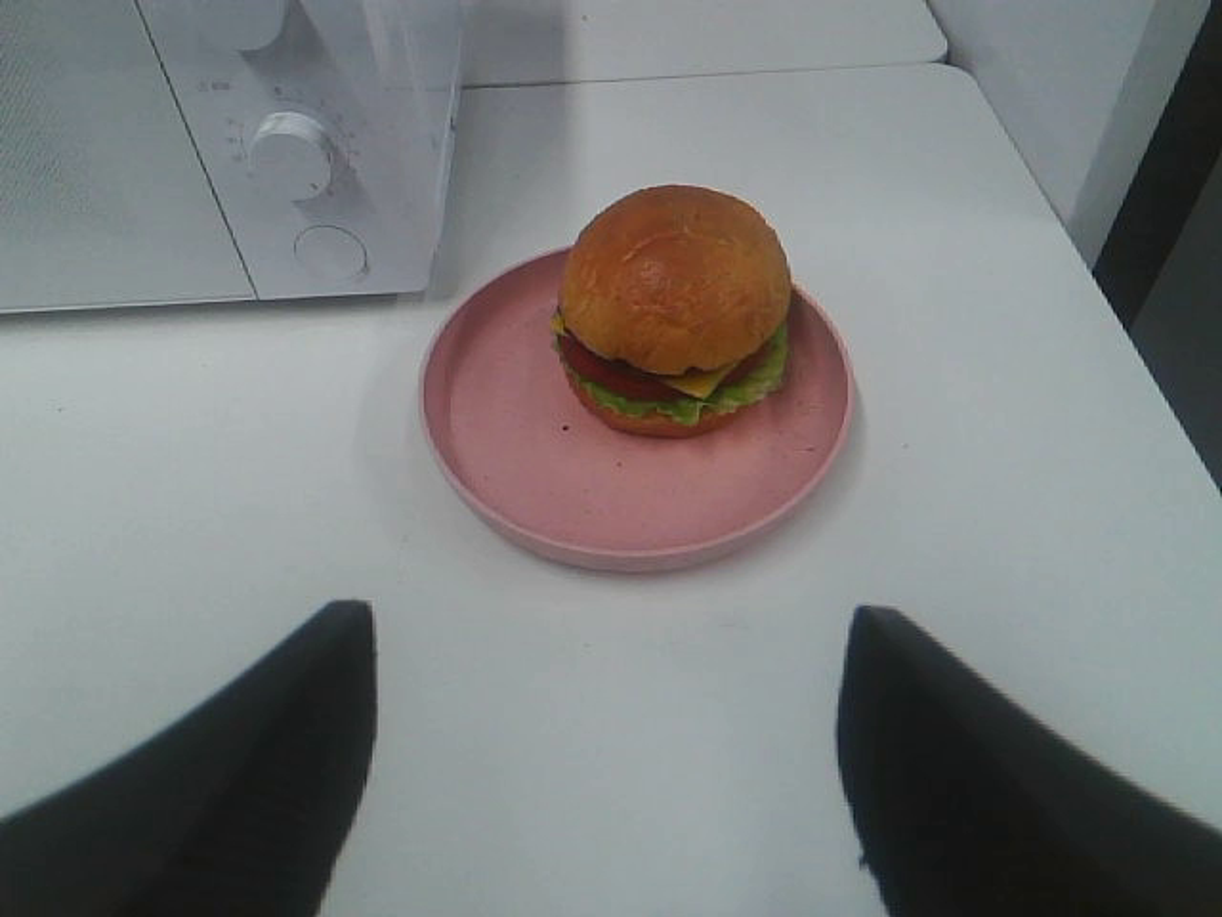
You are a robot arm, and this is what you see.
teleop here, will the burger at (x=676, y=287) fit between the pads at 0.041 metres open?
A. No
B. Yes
A. No
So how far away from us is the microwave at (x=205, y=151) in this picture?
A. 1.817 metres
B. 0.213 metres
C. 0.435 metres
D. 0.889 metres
C. 0.435 metres
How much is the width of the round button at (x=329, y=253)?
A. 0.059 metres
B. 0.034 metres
B. 0.034 metres
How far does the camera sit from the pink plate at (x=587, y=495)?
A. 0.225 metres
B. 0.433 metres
B. 0.433 metres
